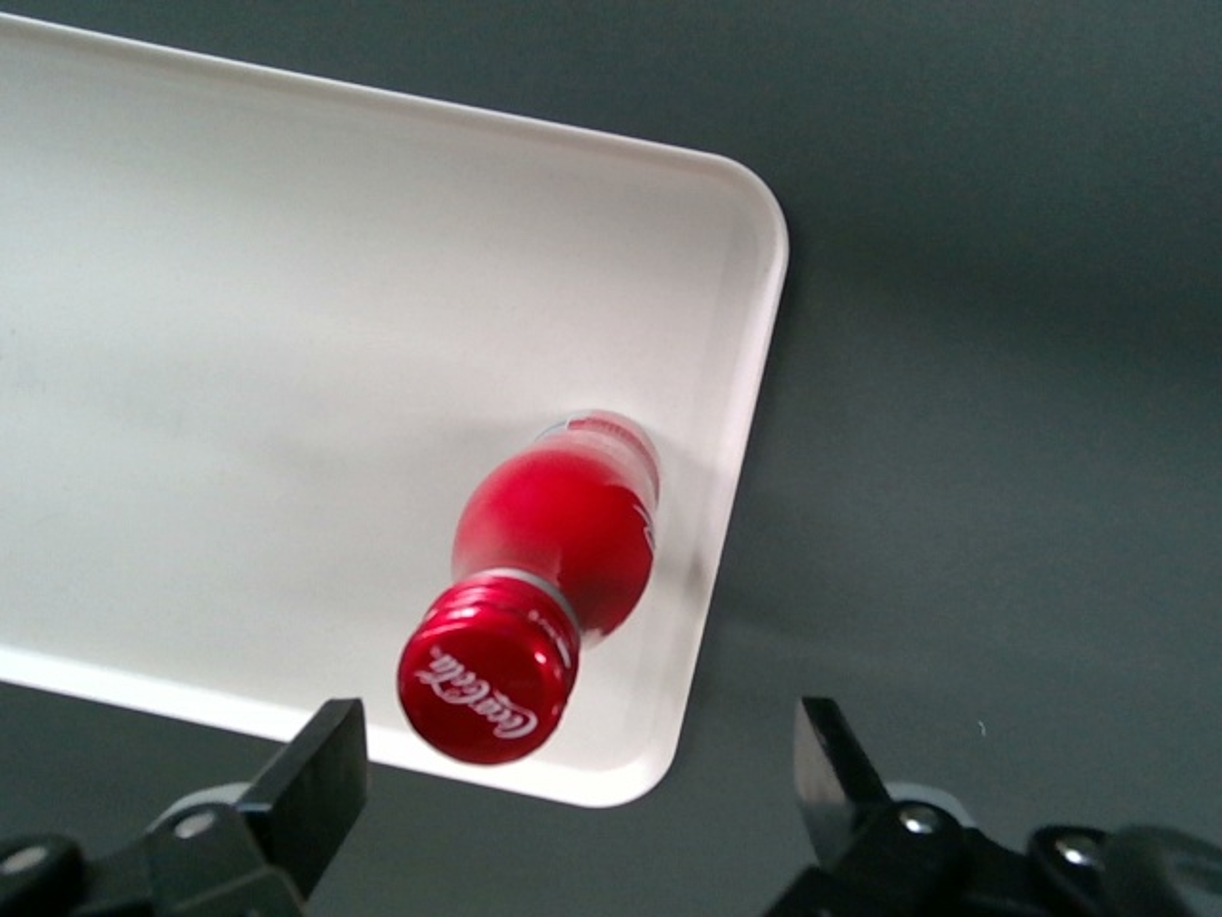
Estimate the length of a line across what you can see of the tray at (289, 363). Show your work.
True span ≈ 27.5 cm
Opposite edges: (274, 736), (402, 97)
Apparent span = √((402 - 274)² + (736 - 97)²) = 652 px
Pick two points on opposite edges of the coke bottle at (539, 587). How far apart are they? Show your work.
True span ≈ 4.5 cm
Opposite edges: (452, 544), (616, 626)
Apparent span = √((616 - 452)² + (626 - 544)²) = 183 px
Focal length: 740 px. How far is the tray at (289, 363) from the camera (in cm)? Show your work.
Distance = focal length × true span / apparent span = 740 × 27.5 / 652 = 31.2 cm
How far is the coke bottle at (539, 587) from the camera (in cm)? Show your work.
Distance = focal length × true span / apparent span = 740 × 4.5 / 183 = 18.2 cm
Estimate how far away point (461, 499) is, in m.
0.308
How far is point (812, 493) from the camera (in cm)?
30.3
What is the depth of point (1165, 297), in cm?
28.6
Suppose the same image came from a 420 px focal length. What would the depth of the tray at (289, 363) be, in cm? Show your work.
Distance = focal length × true span / apparent span = 420 × 27.5 / 652 = 17.7 cm
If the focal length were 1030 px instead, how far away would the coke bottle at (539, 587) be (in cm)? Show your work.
Distance = focal length × true span / apparent span = 1030 × 4.5 / 183 = 25.3 cm
